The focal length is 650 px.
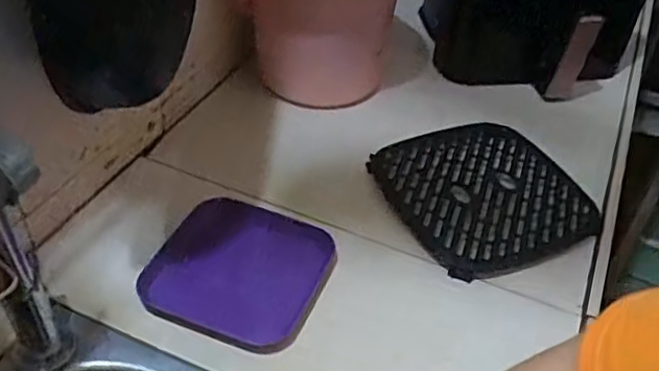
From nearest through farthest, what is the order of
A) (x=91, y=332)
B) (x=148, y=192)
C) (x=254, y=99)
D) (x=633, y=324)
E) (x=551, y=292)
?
(x=633, y=324)
(x=91, y=332)
(x=551, y=292)
(x=148, y=192)
(x=254, y=99)

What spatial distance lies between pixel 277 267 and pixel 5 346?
223mm

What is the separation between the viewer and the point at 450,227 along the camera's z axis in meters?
0.64

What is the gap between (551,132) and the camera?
2.822 ft

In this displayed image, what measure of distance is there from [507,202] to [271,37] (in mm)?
315

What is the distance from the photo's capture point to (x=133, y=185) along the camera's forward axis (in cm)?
67.8

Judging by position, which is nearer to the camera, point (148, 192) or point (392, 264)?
point (392, 264)

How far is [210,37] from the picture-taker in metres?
0.75

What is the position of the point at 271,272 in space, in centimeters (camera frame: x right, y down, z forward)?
(-5.2, 7.8, 58.5)

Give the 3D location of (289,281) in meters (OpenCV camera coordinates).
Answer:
(-0.035, 0.087, 0.584)

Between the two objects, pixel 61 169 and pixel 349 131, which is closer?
pixel 61 169

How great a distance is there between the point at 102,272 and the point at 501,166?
415mm

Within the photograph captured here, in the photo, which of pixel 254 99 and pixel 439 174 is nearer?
pixel 439 174

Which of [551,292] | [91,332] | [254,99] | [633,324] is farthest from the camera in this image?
[254,99]

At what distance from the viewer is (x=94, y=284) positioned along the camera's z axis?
0.57 m

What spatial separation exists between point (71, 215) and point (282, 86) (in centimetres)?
28.3

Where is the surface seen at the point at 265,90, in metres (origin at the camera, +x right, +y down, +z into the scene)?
(-0.076, -0.114, 0.791)

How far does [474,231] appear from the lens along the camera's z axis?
0.63m

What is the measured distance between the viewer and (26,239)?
59.3cm

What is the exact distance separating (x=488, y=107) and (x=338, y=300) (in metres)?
0.36

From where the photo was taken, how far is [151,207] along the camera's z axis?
0.66 metres

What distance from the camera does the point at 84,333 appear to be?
0.53 meters

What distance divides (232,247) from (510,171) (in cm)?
30.9
